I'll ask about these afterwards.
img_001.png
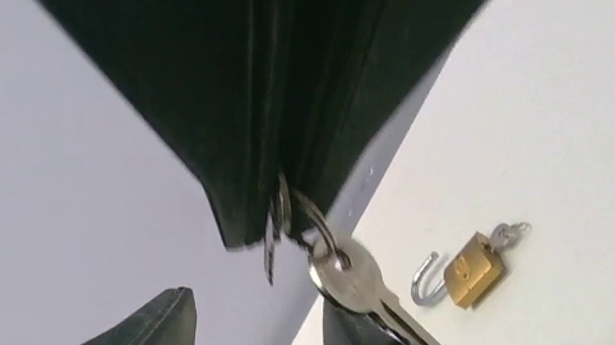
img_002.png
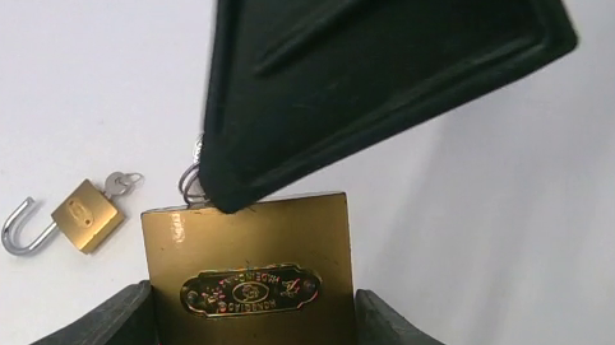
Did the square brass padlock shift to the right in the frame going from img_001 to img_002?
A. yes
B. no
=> B
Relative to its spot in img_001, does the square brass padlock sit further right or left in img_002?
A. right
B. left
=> B
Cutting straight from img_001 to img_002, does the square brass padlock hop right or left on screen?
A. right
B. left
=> B
